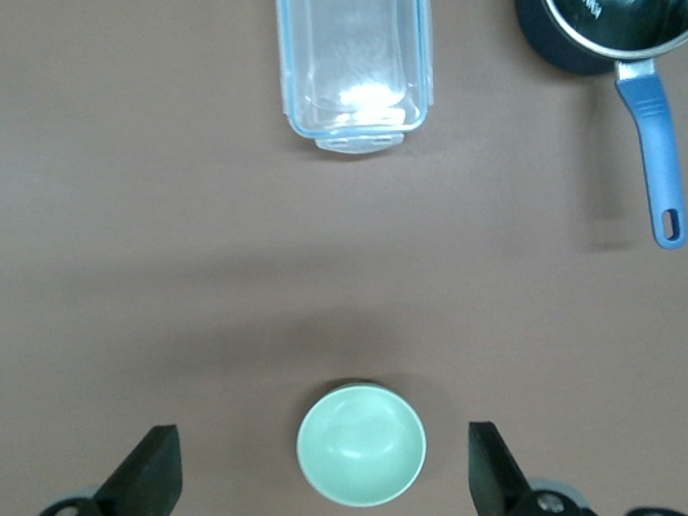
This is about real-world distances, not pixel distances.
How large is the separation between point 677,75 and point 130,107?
0.583 metres

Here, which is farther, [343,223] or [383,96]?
[343,223]

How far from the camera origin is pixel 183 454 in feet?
1.933

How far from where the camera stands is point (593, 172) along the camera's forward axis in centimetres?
52.9

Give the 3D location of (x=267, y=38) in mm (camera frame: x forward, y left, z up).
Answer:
(523, 81, 232)

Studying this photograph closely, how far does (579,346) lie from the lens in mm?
555

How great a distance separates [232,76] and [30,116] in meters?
0.226

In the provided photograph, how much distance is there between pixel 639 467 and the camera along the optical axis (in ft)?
1.875

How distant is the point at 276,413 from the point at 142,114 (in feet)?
1.195

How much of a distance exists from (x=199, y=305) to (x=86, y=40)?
30.6 centimetres

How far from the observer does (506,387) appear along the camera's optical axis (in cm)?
56.5

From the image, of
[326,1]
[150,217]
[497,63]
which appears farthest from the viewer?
[150,217]

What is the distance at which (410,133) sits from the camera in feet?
1.740

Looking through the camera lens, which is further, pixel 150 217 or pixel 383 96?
pixel 150 217

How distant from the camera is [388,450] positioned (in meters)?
0.568

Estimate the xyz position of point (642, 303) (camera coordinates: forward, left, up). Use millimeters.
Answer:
(545, -334, -51)

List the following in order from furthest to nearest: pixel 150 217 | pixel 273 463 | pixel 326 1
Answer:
pixel 273 463 → pixel 150 217 → pixel 326 1

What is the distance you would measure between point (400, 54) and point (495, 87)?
120 mm

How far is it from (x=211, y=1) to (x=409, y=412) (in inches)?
19.15

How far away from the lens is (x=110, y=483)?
11.9 cm

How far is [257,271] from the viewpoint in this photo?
55.7 centimetres

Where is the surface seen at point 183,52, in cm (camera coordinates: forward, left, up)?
(52.8, 17.0, 21.8)

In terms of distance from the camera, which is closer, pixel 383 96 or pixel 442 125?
pixel 383 96
